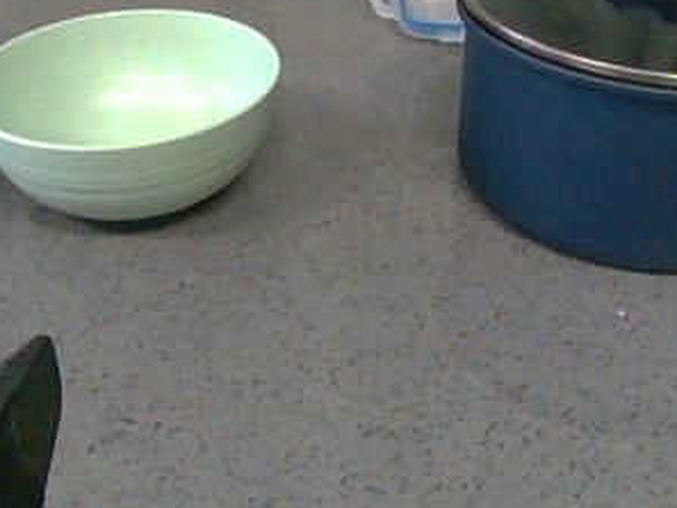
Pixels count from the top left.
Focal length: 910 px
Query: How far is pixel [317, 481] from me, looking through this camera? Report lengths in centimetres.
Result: 28.4
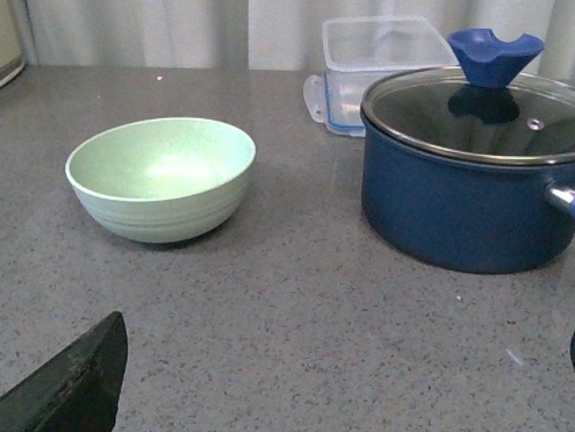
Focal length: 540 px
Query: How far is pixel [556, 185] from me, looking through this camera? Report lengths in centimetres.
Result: 31.8
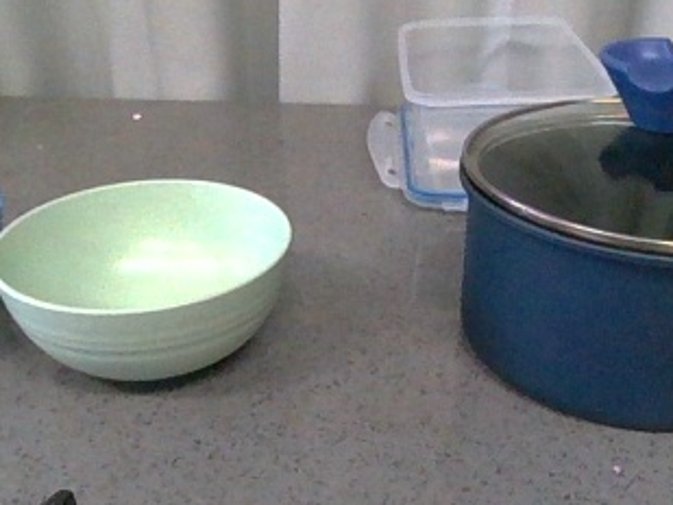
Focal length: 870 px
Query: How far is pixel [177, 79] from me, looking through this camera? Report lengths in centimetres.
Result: 77.3
